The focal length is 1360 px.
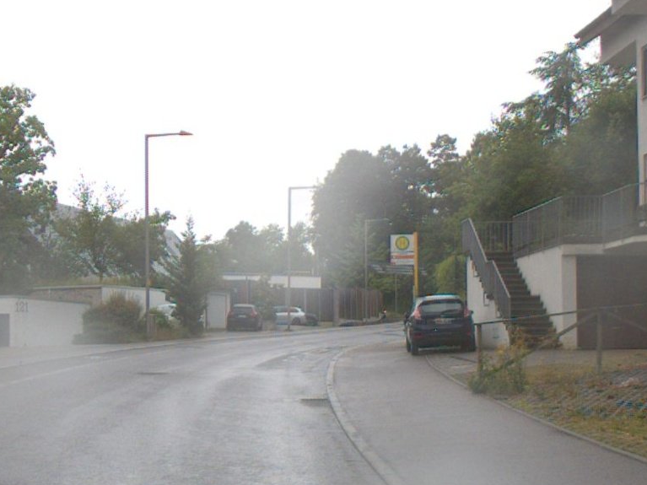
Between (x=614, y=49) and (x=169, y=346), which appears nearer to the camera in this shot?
(x=614, y=49)

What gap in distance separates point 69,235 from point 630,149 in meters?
36.5

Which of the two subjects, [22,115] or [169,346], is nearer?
[169,346]

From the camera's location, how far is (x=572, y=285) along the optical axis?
3468 centimetres

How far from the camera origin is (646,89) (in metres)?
38.0

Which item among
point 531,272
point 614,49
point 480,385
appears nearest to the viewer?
point 480,385

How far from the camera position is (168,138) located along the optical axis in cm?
5541

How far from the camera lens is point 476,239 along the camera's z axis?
3901 cm

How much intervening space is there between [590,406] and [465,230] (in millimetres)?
22341

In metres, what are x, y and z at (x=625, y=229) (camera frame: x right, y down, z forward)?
(8.11, -0.33, 38.10)

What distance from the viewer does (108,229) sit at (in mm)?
74475

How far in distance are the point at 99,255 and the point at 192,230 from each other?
1182 cm

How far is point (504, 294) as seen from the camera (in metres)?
35.6

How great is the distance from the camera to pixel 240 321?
76722 mm

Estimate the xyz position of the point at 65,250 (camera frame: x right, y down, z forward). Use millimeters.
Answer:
(-13189, 400, 68823)

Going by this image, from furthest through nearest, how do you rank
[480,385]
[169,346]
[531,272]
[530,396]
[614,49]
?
1. [169,346]
2. [614,49]
3. [531,272]
4. [480,385]
5. [530,396]

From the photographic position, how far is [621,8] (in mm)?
34931

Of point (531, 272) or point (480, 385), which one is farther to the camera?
point (531, 272)

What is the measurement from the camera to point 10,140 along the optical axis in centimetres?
6646

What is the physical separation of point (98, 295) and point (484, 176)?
77.1 ft

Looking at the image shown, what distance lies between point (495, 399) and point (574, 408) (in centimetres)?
310

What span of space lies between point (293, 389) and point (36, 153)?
135 ft

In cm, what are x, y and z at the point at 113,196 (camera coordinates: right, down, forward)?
(-1160, -245, 7474)
